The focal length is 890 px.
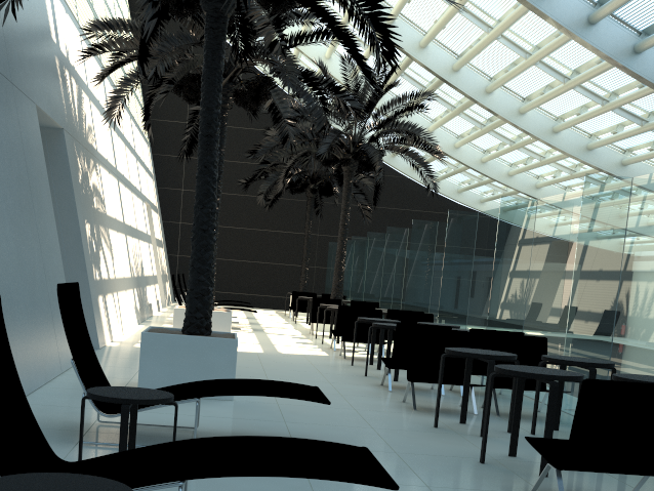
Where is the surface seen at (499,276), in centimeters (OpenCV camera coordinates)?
(235, 44, 1240)

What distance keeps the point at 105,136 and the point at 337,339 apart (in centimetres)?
640

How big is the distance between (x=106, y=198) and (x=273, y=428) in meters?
10.6

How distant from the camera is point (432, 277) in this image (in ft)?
59.3

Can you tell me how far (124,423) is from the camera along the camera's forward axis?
5.32 m

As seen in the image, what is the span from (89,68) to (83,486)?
16.0 m

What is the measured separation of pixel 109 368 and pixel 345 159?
501 inches

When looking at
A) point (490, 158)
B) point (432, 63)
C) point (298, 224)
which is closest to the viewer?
point (432, 63)

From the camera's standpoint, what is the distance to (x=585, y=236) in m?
9.61

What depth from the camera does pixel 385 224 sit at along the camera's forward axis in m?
35.0

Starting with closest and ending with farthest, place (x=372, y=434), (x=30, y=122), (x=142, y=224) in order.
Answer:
(x=372, y=434) → (x=30, y=122) → (x=142, y=224)

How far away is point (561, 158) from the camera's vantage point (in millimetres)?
24488

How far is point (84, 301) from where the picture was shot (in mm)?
13304

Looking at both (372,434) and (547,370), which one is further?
(372,434)

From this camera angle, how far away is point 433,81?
25392 millimetres

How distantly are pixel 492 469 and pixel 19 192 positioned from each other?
5.82 metres

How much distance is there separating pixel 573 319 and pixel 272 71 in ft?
25.6

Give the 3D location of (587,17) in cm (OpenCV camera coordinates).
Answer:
(447, -385, 1643)

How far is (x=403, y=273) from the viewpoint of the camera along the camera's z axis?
68.6 feet

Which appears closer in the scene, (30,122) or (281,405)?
(281,405)

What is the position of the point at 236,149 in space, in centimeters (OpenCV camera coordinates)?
(-343, -356, 3440)

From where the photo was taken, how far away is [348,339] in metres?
15.1
